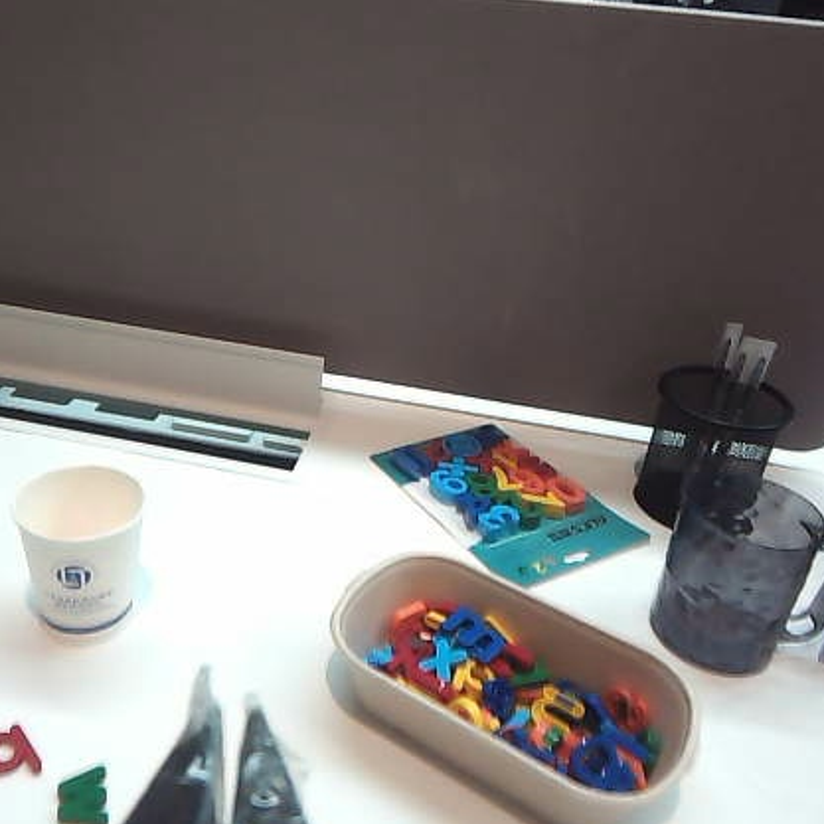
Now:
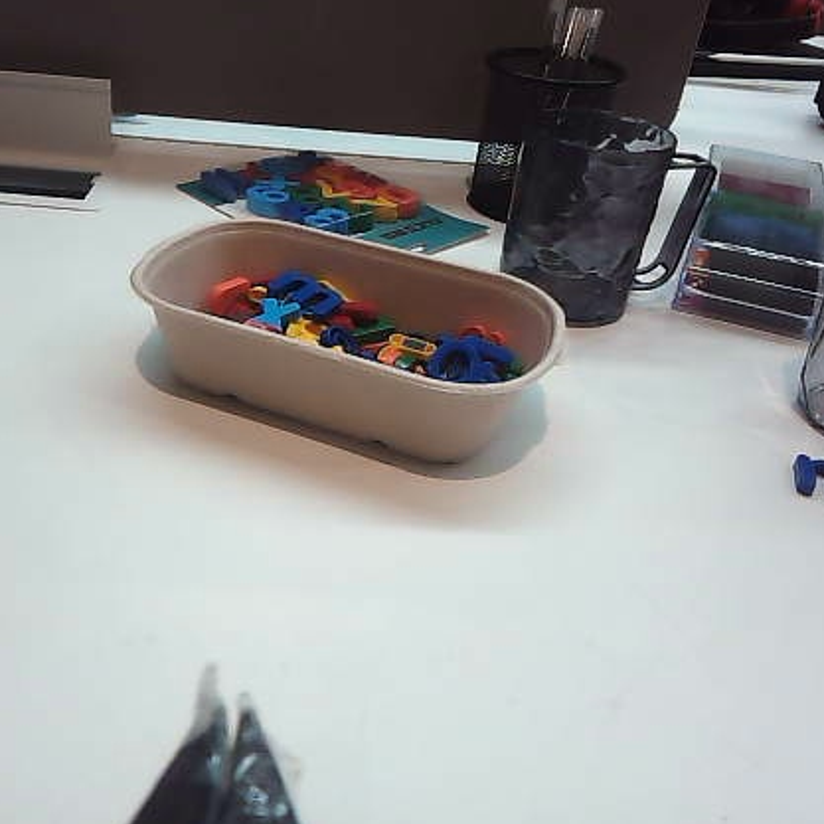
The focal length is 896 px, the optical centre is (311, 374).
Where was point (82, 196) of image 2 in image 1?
[292, 466]
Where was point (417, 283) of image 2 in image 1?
[573, 641]
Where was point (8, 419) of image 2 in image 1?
[225, 732]
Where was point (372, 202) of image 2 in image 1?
[542, 499]
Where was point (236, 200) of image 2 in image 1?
[420, 479]
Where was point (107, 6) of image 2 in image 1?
[328, 296]
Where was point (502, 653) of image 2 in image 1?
out of view
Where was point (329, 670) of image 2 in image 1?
out of view
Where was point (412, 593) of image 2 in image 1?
out of view
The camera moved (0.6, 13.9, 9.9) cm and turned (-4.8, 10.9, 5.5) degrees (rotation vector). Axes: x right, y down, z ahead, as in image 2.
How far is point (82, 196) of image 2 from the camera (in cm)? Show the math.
In image 1: (292, 466)
Lens distortion: small
Corrected for the turn = (292, 466) rotated by (4.8, -10.9, -5.5) degrees = (125, 401)
Disparity in y = 401 - 196 = 205 px
Pixels from centre = 401 - 374 = 27 px
Depth = (focal length · move down - pixels from centre · move ahead) / disparity = (896 · 13.9 - 27 · 9.9) / 205 = (12454.4 - 267.3) / 205 = 12187.1 / 205 = 59.4 cm
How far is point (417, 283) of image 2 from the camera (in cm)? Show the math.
In image 1: (573, 641)
Lens distortion: small
Corrected for the turn = (573, 641) rotated by (4.8, -10.9, -5.5) degrees = (412, 536)
Disparity in y = 536 - 283 = 253 px
Pixels from centre = 536 - 374 = 162 px
Depth = (focal length · move down - pixels from centre · move ahead) / disparity = (896 · 13.9 - 162 · 9.9) / 253 = (12454.4 - 1603.8) / 253 = 10850.6 / 253 = 42.9 cm
